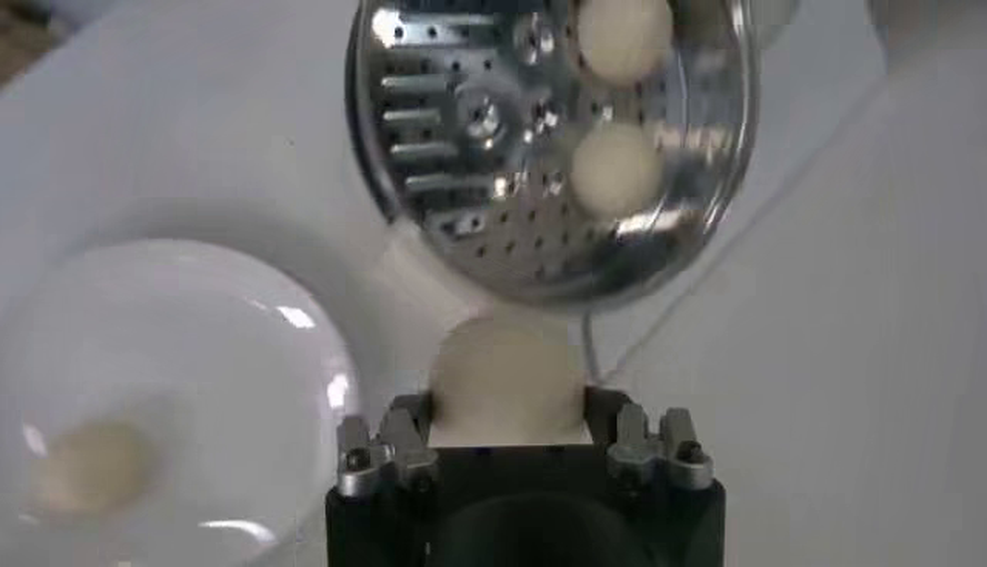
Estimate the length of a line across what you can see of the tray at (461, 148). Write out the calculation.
Actual size ≈ 28.8 cm
Opposite edges: (357, 154), (750, 154)
Apparent size = 750 - 357 = 393 px
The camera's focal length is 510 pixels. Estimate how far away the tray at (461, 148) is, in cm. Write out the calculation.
Distance from the camera = focal length × actual size / apparent size = 510 × 28.8 / 393 = 37.4 cm
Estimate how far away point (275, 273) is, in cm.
46.6
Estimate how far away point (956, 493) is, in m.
0.778
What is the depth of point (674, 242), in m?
0.388
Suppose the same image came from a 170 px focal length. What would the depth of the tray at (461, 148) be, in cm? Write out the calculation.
Distance from the camera = focal length × actual size / apparent size = 170 × 28.8 / 393 = 12.5 cm
